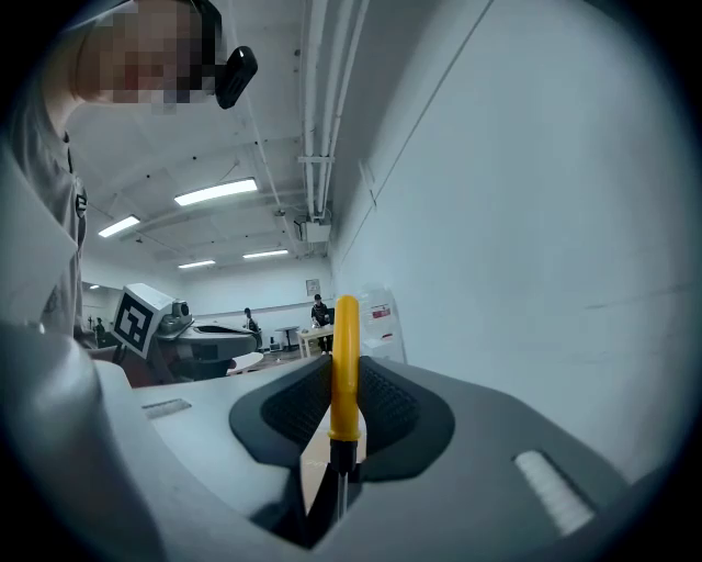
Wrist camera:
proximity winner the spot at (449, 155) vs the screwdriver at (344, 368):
The screwdriver at (344, 368).
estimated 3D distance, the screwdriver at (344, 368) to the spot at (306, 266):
5.48 m.
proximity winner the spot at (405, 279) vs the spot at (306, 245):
The spot at (405, 279).
